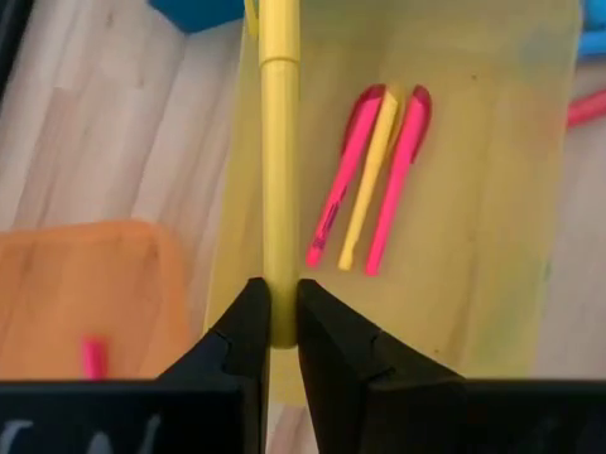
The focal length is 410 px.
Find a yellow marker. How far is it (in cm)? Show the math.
Position in the image: (380, 138)
Edge pixels: (345, 270), (394, 90)
Size in pixels = √((394 − 345)² + (270 − 90)²) = 187 px
Physical size ≈ 13.4 cm
Distance = focal length × physical size / size in pixels = 410 × 13.4 / 187 = 29.4 cm
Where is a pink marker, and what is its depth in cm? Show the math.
Position in the image: (417, 115)
Edge pixels: (369, 273), (426, 89)
Size in pixels = √((426 − 369)² + (273 − 89)²) = 193 px
Physical size ≈ 13.5 cm
Distance = focal length × physical size / size in pixels = 410 × 13.5 / 193 = 28.7 cm
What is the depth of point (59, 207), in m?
0.326
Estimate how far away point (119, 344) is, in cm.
31.9
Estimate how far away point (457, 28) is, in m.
0.292
